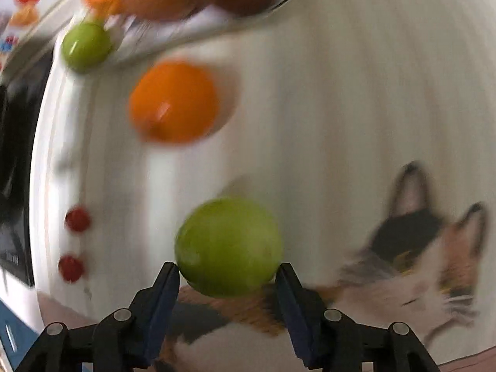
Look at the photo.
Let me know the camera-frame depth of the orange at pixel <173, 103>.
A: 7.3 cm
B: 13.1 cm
B

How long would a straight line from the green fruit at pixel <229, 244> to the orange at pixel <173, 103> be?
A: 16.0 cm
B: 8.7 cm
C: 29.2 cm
B

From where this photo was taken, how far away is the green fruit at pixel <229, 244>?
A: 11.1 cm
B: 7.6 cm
A

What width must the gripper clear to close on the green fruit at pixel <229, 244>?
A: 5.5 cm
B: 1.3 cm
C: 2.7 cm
A

